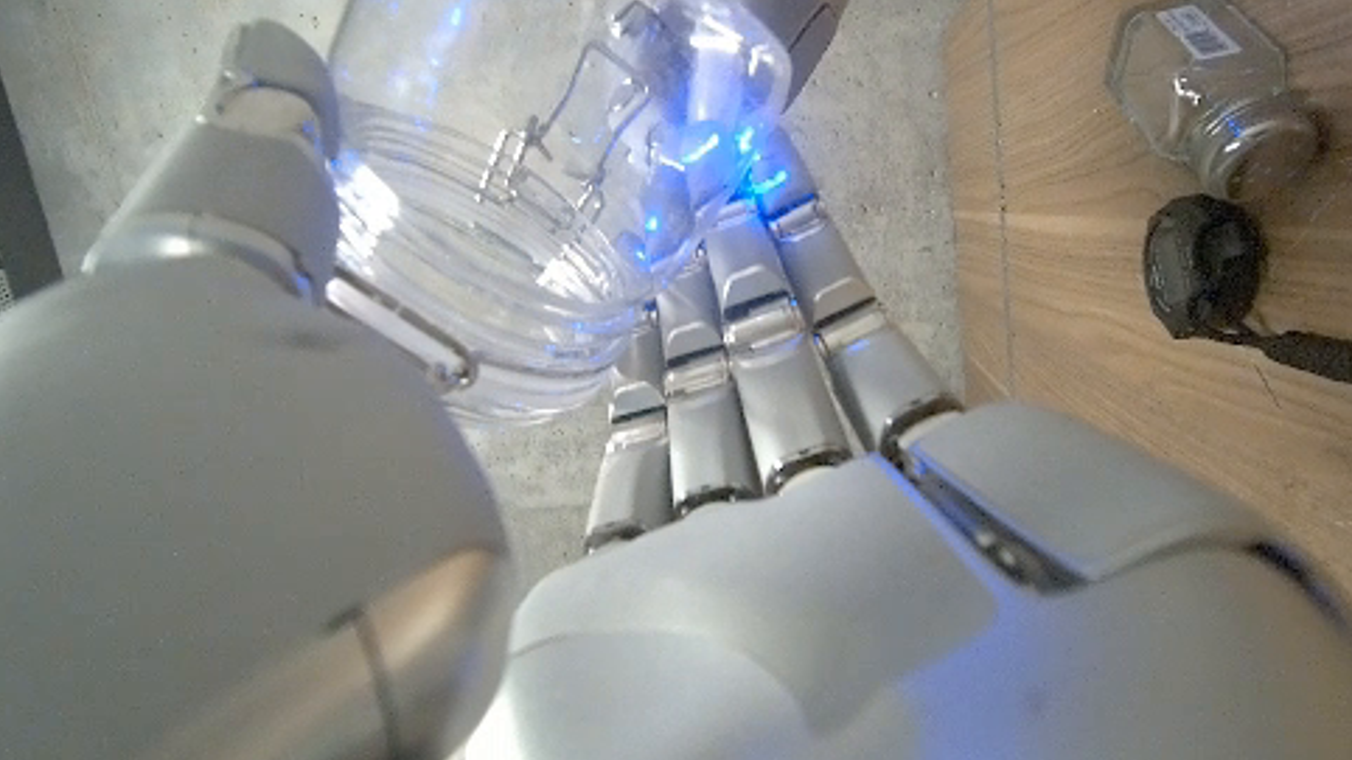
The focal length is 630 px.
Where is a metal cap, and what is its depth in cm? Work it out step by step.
Position in the image: (1252, 138)
Opposite edges: (1232, 104), (1275, 189)
Span in the image = sqrt((1275 - 1232)**2 + (189 - 104)**2) = 95 px
Real span ~ 3.4 cm
Distance = focal length * real span / span in the image = 630 * 3.4 / 95 = 22.5 cm
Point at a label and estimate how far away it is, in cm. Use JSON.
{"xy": [1185, 21], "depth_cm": 26.6}
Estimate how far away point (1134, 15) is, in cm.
28.4
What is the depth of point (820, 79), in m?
0.849
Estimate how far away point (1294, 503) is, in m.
0.264
